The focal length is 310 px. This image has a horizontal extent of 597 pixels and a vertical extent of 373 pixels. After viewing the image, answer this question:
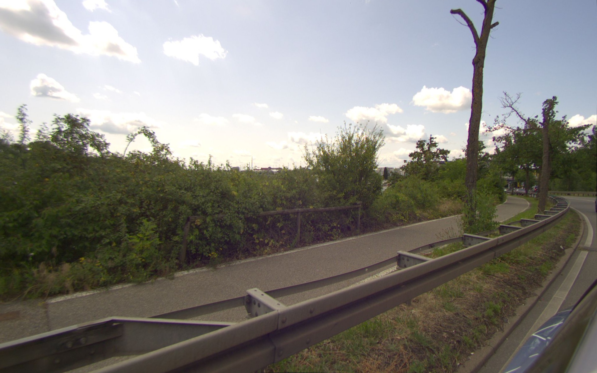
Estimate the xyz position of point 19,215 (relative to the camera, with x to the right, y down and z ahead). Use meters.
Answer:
(-3.10, 0.36, 3.48)

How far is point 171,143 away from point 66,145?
6.34 feet

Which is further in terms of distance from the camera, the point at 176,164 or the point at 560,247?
the point at 560,247

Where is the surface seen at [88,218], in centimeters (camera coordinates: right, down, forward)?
(-296, 50, 442)

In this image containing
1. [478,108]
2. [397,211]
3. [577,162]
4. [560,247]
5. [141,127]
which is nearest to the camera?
[478,108]

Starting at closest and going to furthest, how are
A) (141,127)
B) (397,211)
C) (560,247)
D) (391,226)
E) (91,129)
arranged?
(91,129) → (141,127) → (560,247) → (391,226) → (397,211)

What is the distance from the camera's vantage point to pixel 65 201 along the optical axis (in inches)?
155

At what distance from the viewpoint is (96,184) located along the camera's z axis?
473 cm

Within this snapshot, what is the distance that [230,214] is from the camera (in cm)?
500

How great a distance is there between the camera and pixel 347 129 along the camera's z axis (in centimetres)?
862

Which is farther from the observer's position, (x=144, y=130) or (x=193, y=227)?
(x=144, y=130)

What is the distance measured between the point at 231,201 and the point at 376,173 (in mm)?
5054

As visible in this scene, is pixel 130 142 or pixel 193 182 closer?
pixel 193 182

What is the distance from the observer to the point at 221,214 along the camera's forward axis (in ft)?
16.3

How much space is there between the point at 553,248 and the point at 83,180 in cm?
925

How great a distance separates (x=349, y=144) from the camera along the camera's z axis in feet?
28.0

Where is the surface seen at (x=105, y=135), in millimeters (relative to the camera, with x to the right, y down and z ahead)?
(-3492, -833, 5700)

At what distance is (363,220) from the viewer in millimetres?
8686

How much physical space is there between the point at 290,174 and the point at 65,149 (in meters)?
4.17

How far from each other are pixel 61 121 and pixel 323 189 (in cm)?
552

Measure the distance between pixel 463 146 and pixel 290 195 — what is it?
36644mm

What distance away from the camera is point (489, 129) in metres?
16.1

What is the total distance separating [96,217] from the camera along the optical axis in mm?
4268
